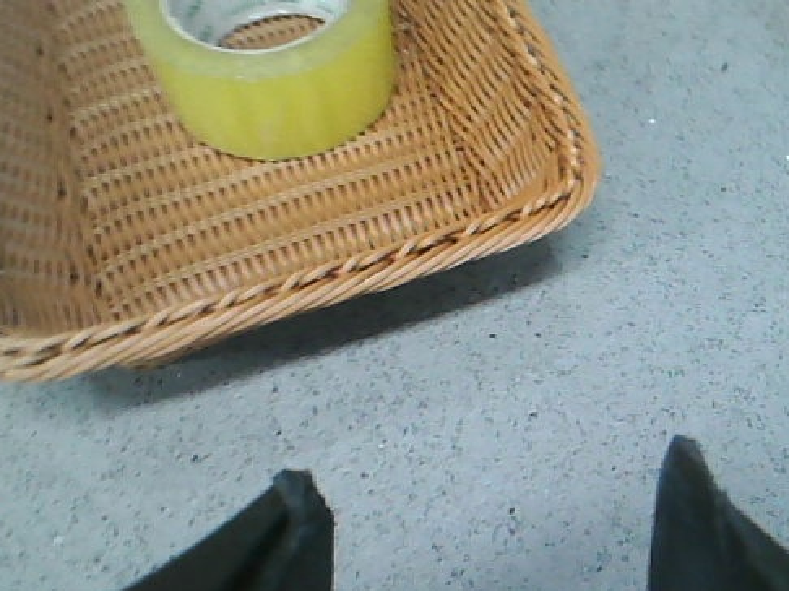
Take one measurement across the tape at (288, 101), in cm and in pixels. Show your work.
Physical size ≈ 10.0 cm
Edges: (159, 80), (393, 80)
Apparent size = 393 - 159 = 234 px
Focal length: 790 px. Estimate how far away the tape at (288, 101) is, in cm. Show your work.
Depth = focal length · physical size / apparent size = 790 · 10.0 / 234 = 33.8 cm
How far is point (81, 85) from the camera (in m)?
0.392
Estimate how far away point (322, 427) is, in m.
0.328
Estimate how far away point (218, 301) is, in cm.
27.7
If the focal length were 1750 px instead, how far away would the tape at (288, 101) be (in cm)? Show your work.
Depth = focal length · physical size / apparent size = 1750 · 10.0 / 234 = 74.8 cm
